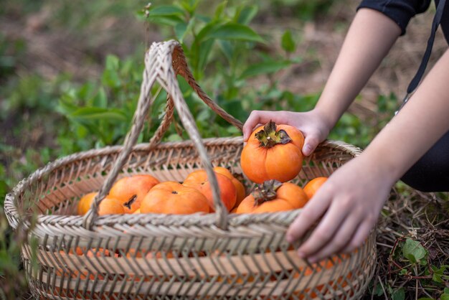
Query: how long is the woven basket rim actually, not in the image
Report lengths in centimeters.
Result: Around 46.5 cm, longest side.
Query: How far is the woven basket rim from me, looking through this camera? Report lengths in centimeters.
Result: It's roughly 87.8 cm from the lens.
